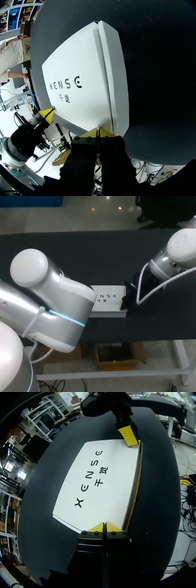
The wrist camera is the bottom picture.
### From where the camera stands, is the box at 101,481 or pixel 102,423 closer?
box at 101,481

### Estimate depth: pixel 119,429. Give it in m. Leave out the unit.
0.123

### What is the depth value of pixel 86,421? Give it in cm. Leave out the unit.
43.0

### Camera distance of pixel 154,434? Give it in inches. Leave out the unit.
7.4

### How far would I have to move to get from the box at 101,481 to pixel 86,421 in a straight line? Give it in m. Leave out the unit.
0.533

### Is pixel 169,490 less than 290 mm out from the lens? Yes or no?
yes

